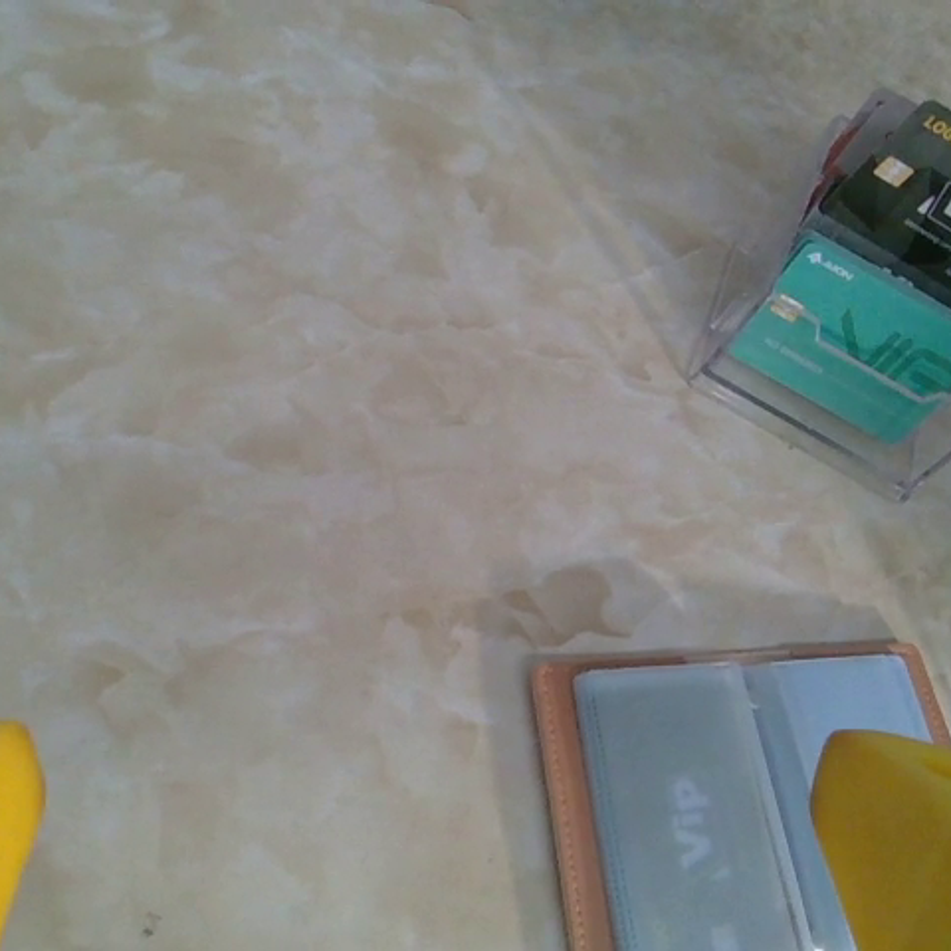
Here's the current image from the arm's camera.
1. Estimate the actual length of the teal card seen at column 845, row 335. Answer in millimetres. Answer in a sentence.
From one end to the other, the teal card seen at column 845, row 335 is roughly 84 millimetres.
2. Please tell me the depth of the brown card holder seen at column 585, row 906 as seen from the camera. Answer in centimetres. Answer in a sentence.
From the lens, the brown card holder seen at column 585, row 906 is about 22.3 centimetres away.
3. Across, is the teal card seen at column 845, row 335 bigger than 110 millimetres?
No
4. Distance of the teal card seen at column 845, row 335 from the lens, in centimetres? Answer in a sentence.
The camera is separated from the teal card seen at column 845, row 335 by 31.0 centimetres.
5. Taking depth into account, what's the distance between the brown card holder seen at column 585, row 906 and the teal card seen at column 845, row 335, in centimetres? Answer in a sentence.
A straight line from the brown card holder seen at column 585, row 906 to the teal card seen at column 845, row 335 would be 23.5 centimetres long.
